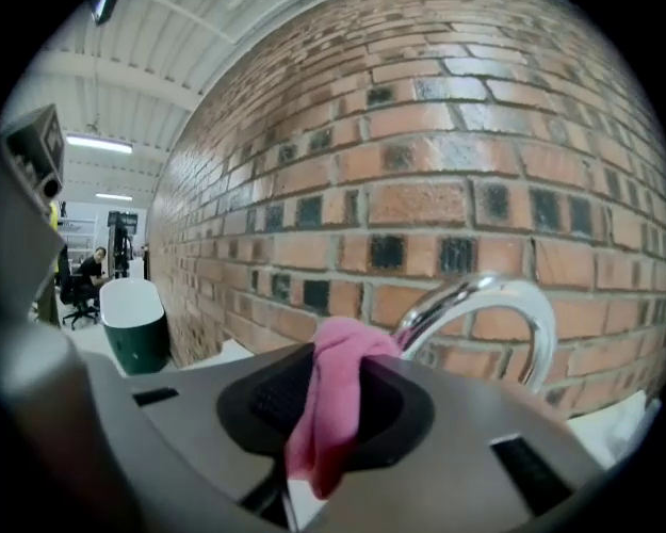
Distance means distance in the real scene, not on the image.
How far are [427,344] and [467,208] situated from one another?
0.531 ft

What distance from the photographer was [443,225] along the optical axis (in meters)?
0.154

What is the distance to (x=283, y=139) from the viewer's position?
0.258 metres

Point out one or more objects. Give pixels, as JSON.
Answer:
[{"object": "pink cloth", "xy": [328, 420]}]

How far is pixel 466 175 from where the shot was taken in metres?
0.136

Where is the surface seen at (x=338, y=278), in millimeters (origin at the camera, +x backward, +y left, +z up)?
(-217, -7, -17)

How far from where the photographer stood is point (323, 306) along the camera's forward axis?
23.0cm

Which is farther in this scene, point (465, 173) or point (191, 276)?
point (191, 276)

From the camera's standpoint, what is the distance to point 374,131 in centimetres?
18.0

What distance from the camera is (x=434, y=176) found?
15.4 centimetres

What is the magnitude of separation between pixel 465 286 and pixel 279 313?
270mm

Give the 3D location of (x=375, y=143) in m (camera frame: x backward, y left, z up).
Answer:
(-0.181, -0.058, 0.166)

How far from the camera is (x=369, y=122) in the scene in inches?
7.17

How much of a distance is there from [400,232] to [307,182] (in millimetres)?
161

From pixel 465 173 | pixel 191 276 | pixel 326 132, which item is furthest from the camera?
pixel 191 276

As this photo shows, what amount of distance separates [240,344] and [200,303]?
0.923ft

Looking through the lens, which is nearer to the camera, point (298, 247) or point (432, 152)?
point (432, 152)

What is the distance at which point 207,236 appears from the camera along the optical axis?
1.385 ft
